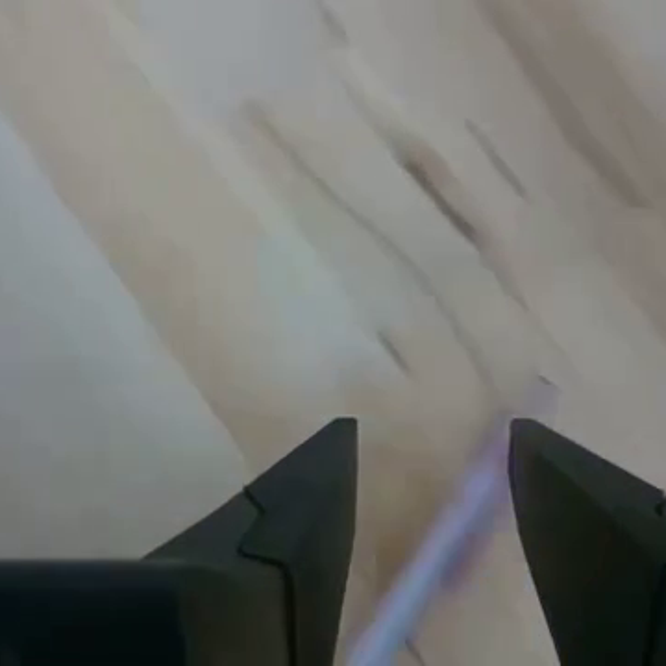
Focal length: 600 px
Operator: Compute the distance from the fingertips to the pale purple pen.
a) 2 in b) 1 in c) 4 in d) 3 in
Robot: a
